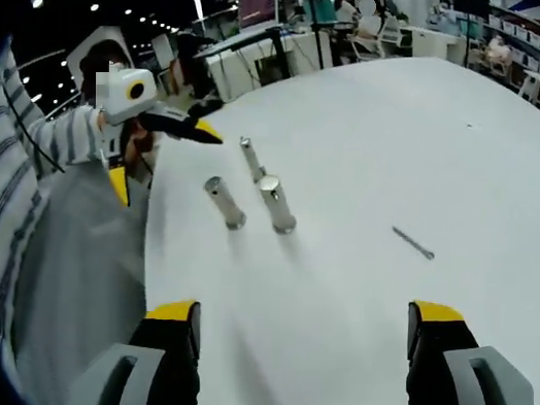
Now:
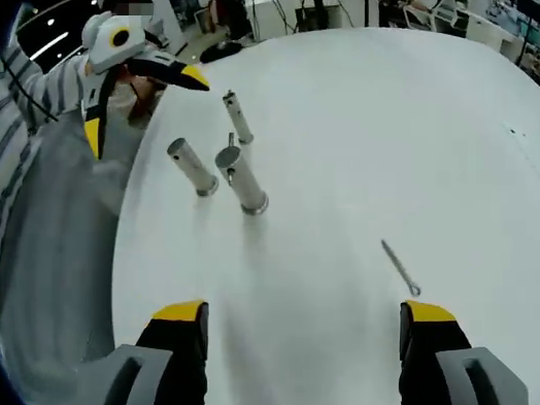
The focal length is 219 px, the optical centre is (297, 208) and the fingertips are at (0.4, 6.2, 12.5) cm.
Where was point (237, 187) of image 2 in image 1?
[275, 208]
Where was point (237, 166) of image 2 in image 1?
[277, 189]
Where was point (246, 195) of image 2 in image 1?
[282, 216]
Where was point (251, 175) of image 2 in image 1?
[284, 199]
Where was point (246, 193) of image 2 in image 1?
[280, 216]
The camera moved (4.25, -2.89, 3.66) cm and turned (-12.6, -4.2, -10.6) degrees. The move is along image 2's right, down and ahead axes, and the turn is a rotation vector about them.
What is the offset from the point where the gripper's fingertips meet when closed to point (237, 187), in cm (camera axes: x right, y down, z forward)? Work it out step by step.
Match in image 1: (275, 208)
Lens distortion: small
With the camera's turn undone = (275, 208) rotated by (12.6, 4.2, 10.6) degrees = (296, 157)
Parallax in x = 296 - 237 = 59 px
Pixels from centre = 296 - 297 = -1 px
Depth = (focal length * move right - pixels from centre * move ahead) / parallax = (219 * 4.25 - (-1) * 3.66) / 59 = (930.75 - (-3.66)) / 59 = 934.41 / 59 = 15.8 cm
Right of the camera = (x - centre x) * depth / focal length = (237 - 297) * 15.8 / 219 = -4.3 cm
Down from the camera = (y - centre y) * depth / focal length = (187 - 208) * 15.8 / 219 = -1.5 cm
From the fingertips = (right, down, depth) - fingertips = (-4.3, -1.5, 15.8) - (0.4, 6.2, 12.5) = (-4.7, -7.7, 3.3) cm
Between the fingers? no
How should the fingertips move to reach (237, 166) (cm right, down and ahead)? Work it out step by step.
Match in image 1: (277, 189)
Lens distortion: small
With the camera's turn undone = (277, 189) rotated by (12.6, 4.2, 10.6) degrees = (301, 137)
Parallax in x = 301 - 237 = 64 px
Pixels from centre = 301 - 297 = 4 px
Depth = (focal length * move right - pixels from centre * move ahead) / parallax = (219 * 4.25 - 4 * 3.66) / 64 = (930.75 - 14.64) / 64 = 916.11 / 64 = 14.3 cm
Right of the camera: about -4.1 cm
Down from the camera: about -2.8 cm
From the fingertips = (right, down, depth) - fingertips = (-4.1, -2.8, 14.3) - (0.4, 6.2, 12.5) = (-4.5, -9.0, 1.8) cm
Between the fingers? no
